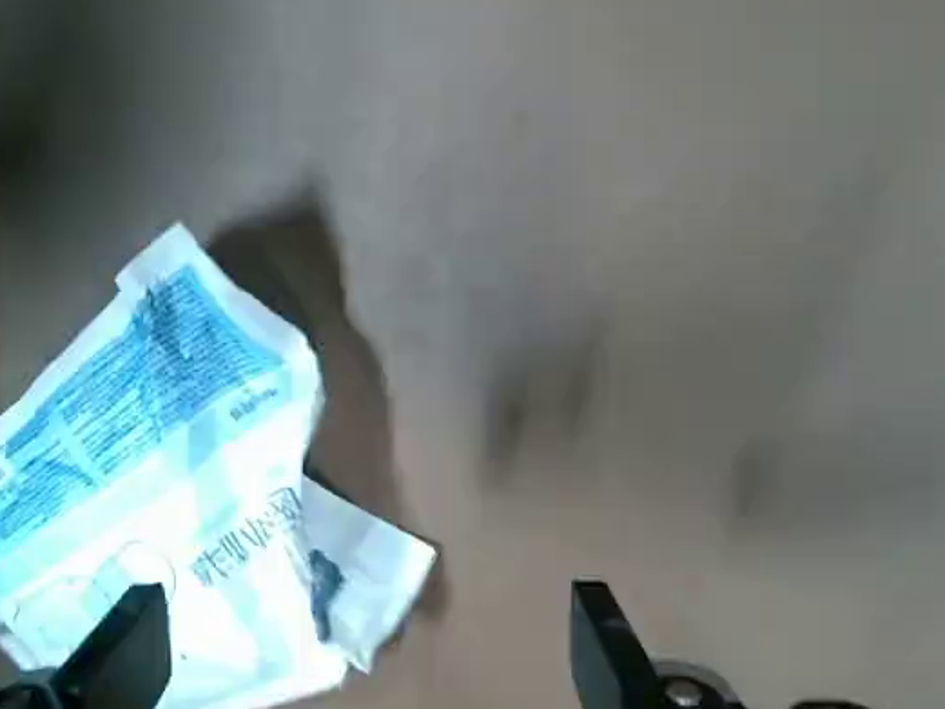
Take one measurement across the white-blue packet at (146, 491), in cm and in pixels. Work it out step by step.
Real size ≈ 14.2 cm
Opposite edges: (35, 381), (339, 683)
Size in the image = √((339 - 35)² + (683 - 381)²) = 429 px
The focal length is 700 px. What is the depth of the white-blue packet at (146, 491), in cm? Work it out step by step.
Depth = focal length · real size / size in the image = 700 · 14.2 / 429 = 23.2 cm
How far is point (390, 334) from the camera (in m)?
0.19
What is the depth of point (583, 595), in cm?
13.2
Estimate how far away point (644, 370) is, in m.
0.17
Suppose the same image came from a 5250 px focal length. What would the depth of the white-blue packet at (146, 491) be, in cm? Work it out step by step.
Depth = focal length · real size / size in the image = 5250 · 14.2 / 429 = 173.8 cm
